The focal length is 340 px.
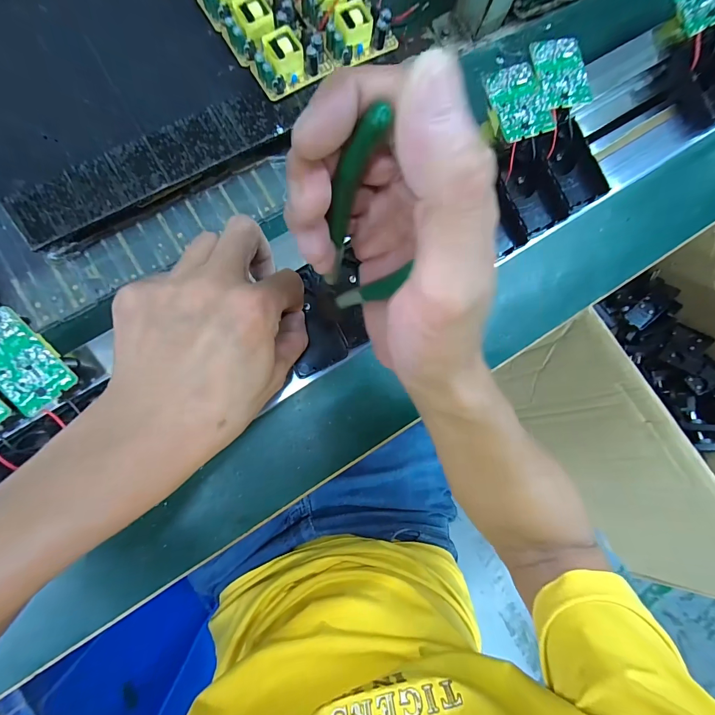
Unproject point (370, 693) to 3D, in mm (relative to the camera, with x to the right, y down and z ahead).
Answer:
(9, 249, 249)

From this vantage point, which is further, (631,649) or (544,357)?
(544,357)

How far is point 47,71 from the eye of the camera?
26.9 cm

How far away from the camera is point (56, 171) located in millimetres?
264

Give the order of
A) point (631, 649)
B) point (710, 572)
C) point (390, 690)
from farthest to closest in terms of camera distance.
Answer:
1. point (710, 572)
2. point (390, 690)
3. point (631, 649)

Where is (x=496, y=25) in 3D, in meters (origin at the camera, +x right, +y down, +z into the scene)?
(0.146, -0.348, 0.351)

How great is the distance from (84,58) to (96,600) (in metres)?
0.470

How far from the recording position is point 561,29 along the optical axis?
36.9 centimetres

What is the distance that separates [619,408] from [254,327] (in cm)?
47.2

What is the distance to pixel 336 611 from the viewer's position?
13.68 inches

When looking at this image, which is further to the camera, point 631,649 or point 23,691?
point 23,691

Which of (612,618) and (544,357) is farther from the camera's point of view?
(544,357)

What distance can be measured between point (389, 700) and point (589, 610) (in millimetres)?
156

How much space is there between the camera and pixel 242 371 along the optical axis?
173 mm

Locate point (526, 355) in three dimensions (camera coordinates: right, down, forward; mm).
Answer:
(243, -3, 483)

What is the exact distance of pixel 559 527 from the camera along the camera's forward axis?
0.817 feet

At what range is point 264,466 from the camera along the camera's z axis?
1.025 feet

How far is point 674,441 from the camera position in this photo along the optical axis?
391 mm

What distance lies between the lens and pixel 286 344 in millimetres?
222

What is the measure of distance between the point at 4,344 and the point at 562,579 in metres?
0.401

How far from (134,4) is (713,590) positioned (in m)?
0.939

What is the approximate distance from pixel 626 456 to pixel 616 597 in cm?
30.5

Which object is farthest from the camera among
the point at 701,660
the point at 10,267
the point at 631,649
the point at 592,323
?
the point at 701,660
